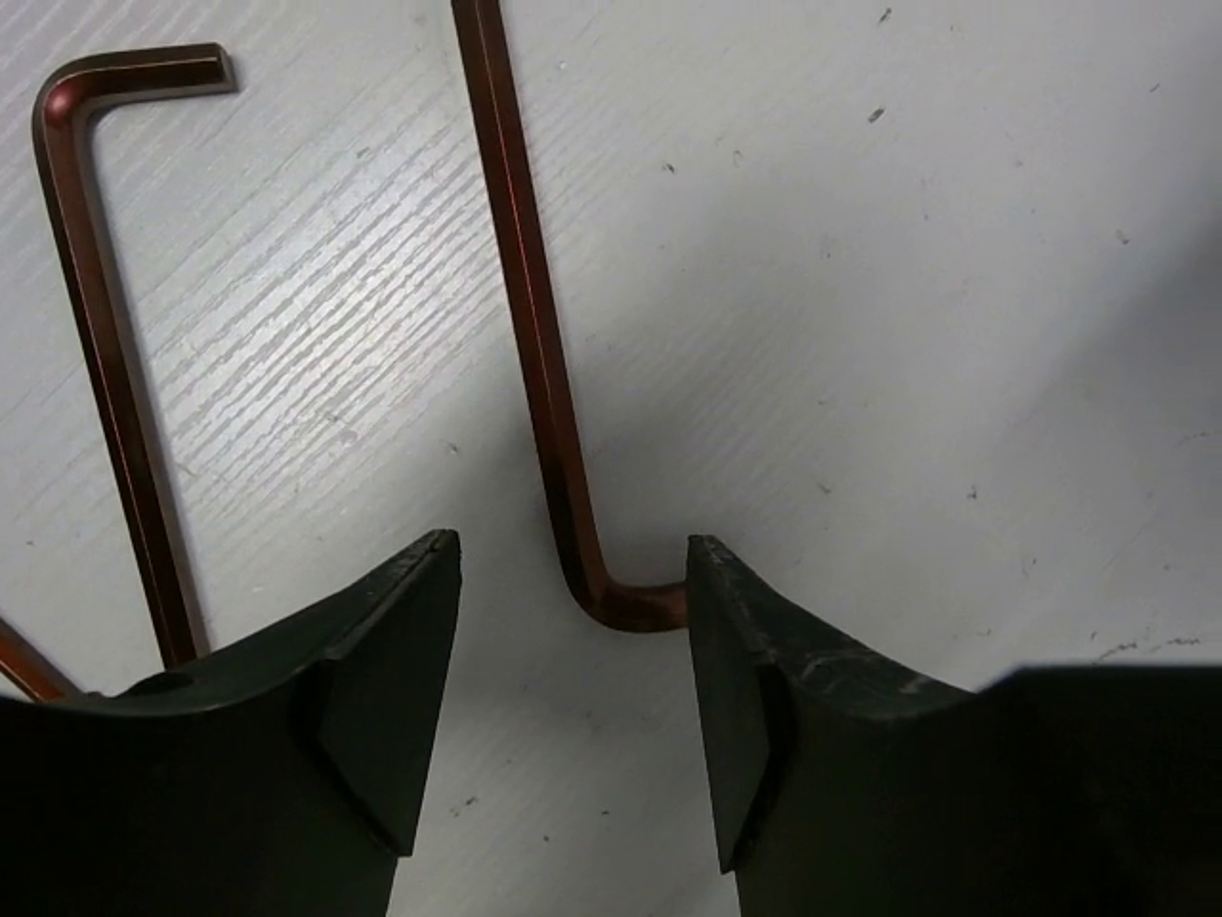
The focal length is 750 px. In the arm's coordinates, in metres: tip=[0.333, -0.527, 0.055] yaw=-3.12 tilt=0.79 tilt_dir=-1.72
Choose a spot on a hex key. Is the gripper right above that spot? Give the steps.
Hex key: pixel (642, 610)
Going straight down, the gripper lands at: (553, 521)
Error right in the image ≈ 0.021 m
Error up in the image ≈ -0.023 m
Image right, in the arm's axes = (cos(yaw), sin(yaw)) = (cos(-3.12), sin(-3.12)) = (-1.000, -0.022)
Image up, in the arm's axes = (-sin(yaw), cos(yaw)) = (0.022, -1.000)
Move = error right × image right + error up × image up = 0.021 × (-1.000, -0.022) + (-0.023) × (0.022, -1.000) = (-0.022, 0.023) m
Target = tip + move = (0.333, -0.527) + (-0.022, 0.023) = (0.311, -0.504) m
Length of the move = √((-0.022)² + 0.023²) = 0.032 m
Lined up (within 0.02 m)? 0.032 ≥ 0.02, so no
